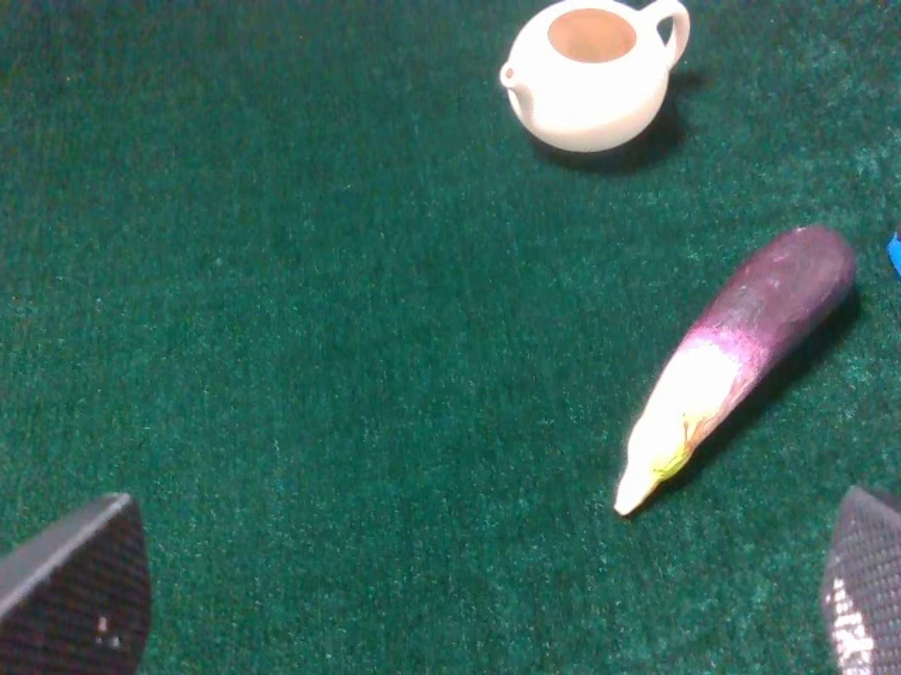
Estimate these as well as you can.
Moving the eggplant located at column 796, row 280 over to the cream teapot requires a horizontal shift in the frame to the left.
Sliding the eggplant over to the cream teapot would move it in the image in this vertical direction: up.
